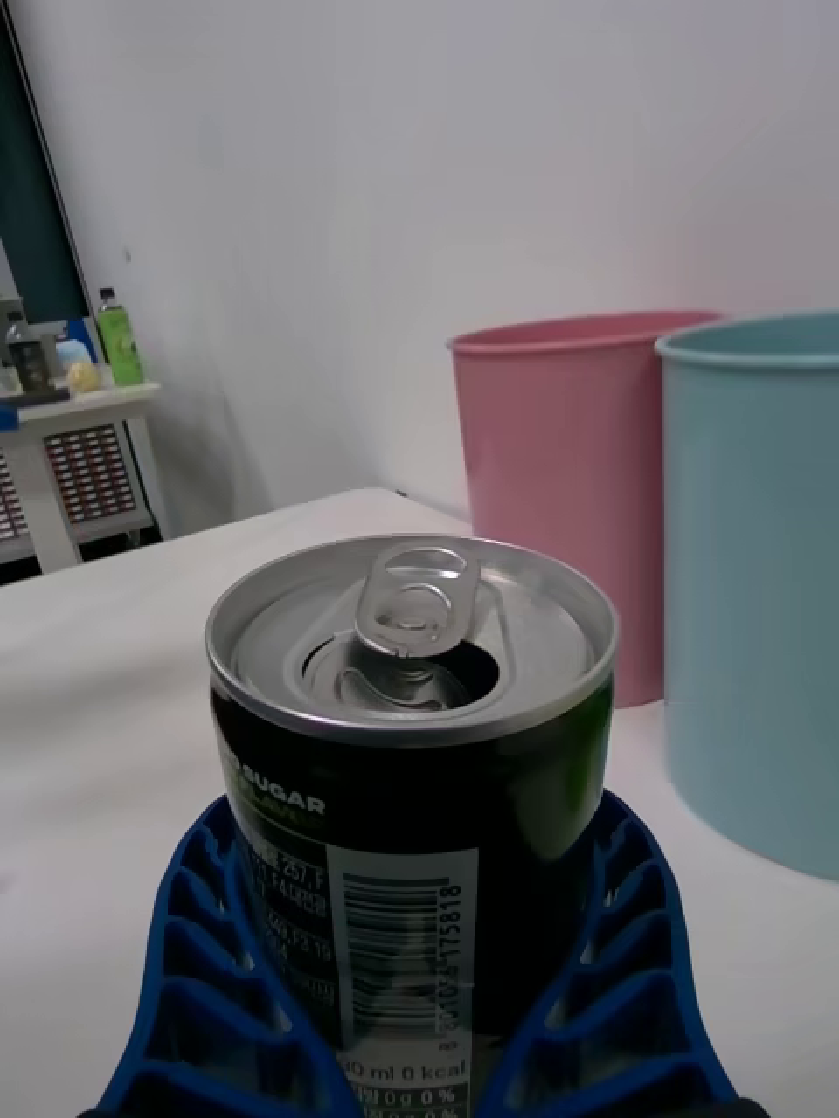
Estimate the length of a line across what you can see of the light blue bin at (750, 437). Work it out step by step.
Physical size ≈ 25.5 cm
Edge pixels: (748, 320), (748, 846)
Size in the image = 846 - 320 = 526 px
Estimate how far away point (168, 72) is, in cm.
119.4
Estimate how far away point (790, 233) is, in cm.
37.9
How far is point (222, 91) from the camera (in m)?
1.017
